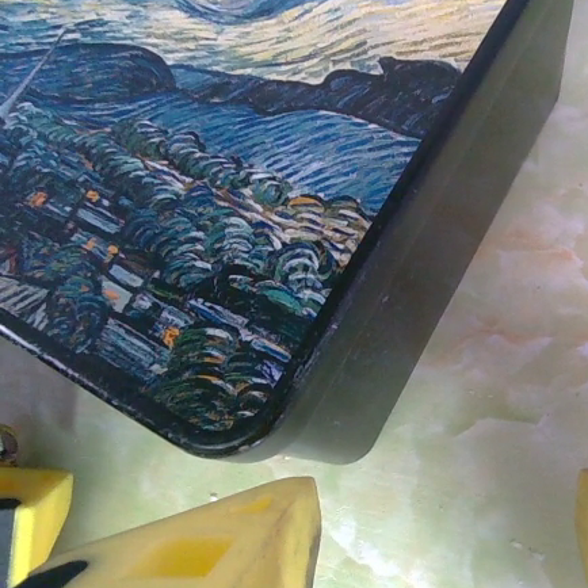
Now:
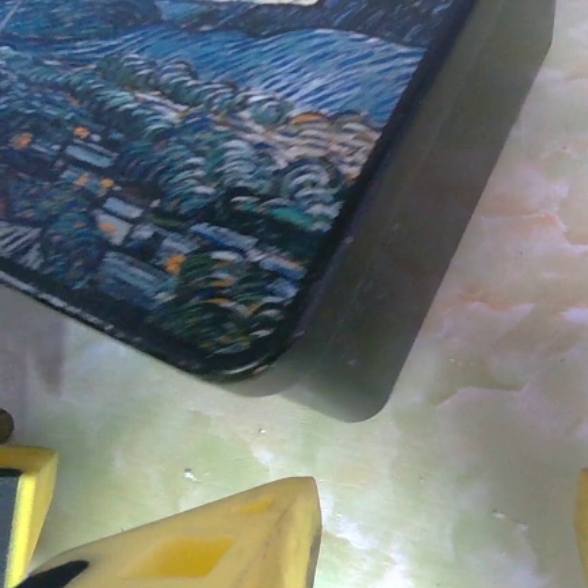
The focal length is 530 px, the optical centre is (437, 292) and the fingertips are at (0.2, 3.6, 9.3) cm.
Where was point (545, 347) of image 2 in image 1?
[561, 381]
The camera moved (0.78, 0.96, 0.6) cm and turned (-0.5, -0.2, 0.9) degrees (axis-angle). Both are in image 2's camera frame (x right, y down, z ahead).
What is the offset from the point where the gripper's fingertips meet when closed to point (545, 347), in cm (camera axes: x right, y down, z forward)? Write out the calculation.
In image 1: (561, 381)
Lens distortion: small
With the camera's turn undone = (561, 381) rotated by (0.5, 0.2, -0.9) degrees = (564, 374)
Shift in y = 374 − 347 = 27 px
Pixels from centre = 374 − 292 = 82 px
Depth = (focal length × move down − pixels from centre × move ahead) / shift = (530 × 0.96 − 82 × 0.6) / 27 = (508.8 − 49.2) / 27 = 459.6 / 27 = 17.0 cm
Right of the camera = (x − centre x) × depth / focal length = (545 − 437) × 17.0 / 530 = 3.5 cm
Down from the camera = (y − centre y) × depth / focal length = (347 − 292) × 17.0 / 530 = 1.8 cm
From the fingertips = (right, down, depth) − fingertips = (3.5, 1.8, 17.0) − (0.2, 3.6, 9.3) = (3.3, -1.8, 7.7) cm
If I closed now, would that point be between the fingertips? no
